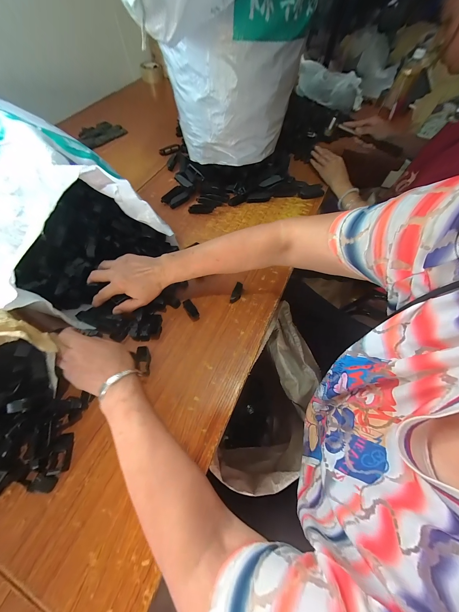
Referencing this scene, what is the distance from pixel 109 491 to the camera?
30.5 cm

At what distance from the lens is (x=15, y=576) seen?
0.265 metres

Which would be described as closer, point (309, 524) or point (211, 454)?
point (309, 524)

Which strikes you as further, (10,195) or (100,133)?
(100,133)

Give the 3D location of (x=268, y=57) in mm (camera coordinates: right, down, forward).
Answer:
(74, -468, 398)

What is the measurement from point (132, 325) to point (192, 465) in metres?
0.261

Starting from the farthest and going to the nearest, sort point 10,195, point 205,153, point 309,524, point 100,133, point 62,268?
1. point 100,133
2. point 205,153
3. point 62,268
4. point 10,195
5. point 309,524

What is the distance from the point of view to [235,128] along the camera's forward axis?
0.479 m

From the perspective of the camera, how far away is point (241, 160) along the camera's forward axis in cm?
53.5

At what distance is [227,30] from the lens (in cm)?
37.3

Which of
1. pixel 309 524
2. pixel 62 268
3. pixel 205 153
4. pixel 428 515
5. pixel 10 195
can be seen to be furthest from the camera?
pixel 205 153

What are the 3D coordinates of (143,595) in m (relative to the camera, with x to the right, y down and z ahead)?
(-0.105, 0.354, 0.259)

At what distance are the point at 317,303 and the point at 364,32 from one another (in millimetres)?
2063

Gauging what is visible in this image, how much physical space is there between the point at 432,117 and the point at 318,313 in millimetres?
1714

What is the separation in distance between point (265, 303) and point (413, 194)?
289mm

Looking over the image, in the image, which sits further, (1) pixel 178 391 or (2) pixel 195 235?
(2) pixel 195 235

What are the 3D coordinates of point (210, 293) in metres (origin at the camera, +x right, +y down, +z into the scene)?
(-0.044, -0.028, 0.488)

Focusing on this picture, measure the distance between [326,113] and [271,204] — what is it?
0.565 meters

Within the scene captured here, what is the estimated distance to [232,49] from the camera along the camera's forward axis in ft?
1.275

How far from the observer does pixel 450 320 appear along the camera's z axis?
0.183m

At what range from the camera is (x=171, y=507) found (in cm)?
21.7

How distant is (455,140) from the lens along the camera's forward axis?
0.382m

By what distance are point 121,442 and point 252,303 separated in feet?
1.045
